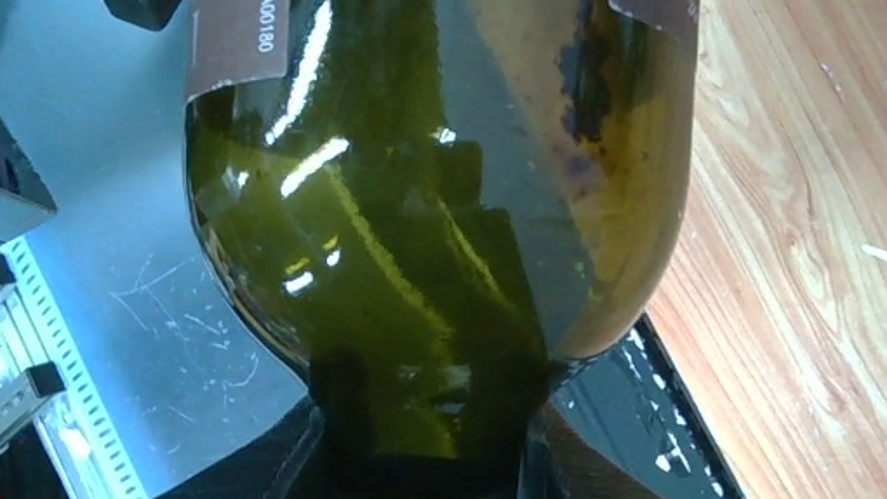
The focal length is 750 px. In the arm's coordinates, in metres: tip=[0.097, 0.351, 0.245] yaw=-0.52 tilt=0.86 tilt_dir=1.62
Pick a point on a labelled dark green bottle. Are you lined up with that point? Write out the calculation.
Labelled dark green bottle: at (435, 179)
Going straight down, the gripper lands at: (717, 262)
Gap right in the picture ≈ 0.028 m (measured parallel to the ground, though from here the point appears left of the landing spot)
Gap up in the picture ≈ 0.043 m
Picture right, in the arm's axes = (cos(yaw), sin(yaw)) = (cos(-0.52), sin(-0.52)) = (0.868, -0.497)
Picture up, in the arm's axes = (-sin(yaw), cos(yaw)) = (0.497, 0.868)
Move = gap right × picture right + gap up × picture up = 0.028 × (0.868, -0.497) + 0.043 × (0.497, 0.868) = (0.046, 0.023) m
Goal = tip + move = (0.097, 0.351) + (0.046, 0.023) = (0.143, 0.374) m
Length of the move = √(0.046² + 0.023²) = 0.051 m
Lined up (within 0.02 m)? 0.051 ≥ 0.02, so no
